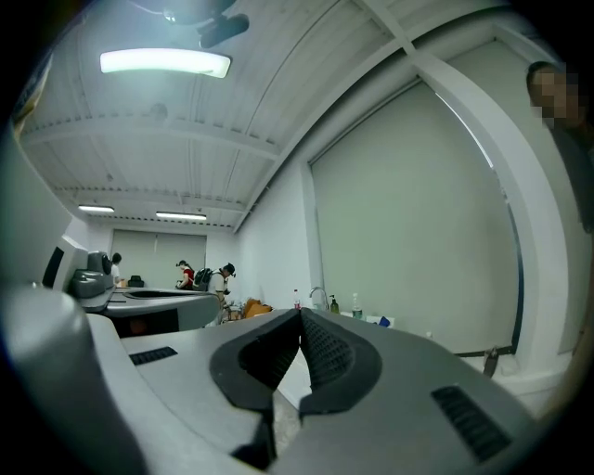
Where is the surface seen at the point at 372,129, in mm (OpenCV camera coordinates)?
(728, -1103, 1103)

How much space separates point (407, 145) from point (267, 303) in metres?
2.848

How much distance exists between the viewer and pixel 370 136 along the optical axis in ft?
3.697

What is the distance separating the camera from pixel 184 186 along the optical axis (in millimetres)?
2437

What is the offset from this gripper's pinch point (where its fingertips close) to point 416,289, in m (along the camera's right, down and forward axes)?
(0.817, 0.300, 0.676)

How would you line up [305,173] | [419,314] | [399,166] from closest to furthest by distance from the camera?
[419,314] < [399,166] < [305,173]

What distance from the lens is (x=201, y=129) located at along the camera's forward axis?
4.224ft

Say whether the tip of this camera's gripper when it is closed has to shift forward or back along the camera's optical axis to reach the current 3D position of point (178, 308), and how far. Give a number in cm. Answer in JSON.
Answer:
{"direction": "back", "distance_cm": 2.3}

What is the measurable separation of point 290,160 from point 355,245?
1643 mm

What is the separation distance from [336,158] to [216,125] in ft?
5.334

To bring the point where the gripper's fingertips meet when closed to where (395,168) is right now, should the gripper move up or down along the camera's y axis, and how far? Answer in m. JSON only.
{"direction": "up", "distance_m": 0.636}

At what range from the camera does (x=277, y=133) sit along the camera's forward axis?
1.684 metres

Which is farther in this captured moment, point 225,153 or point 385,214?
point 225,153

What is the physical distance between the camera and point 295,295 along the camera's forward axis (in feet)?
4.828

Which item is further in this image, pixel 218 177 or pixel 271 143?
pixel 218 177

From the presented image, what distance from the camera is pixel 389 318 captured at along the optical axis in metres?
0.770

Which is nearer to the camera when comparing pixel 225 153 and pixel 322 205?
pixel 322 205

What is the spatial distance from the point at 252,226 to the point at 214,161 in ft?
5.661

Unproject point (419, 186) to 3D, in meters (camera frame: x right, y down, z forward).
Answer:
(0.871, -0.391, 0.810)

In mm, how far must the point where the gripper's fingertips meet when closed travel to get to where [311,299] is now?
1432

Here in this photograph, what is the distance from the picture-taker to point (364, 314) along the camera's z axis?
1.078m

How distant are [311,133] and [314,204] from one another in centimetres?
99.1

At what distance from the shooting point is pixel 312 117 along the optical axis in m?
1.313

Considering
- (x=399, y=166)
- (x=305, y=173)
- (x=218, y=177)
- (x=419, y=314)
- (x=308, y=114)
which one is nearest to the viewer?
(x=419, y=314)

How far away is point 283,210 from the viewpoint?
2.061 meters

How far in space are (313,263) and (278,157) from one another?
1603 mm

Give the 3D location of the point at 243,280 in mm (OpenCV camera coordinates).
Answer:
(-1689, 1242, 3961)
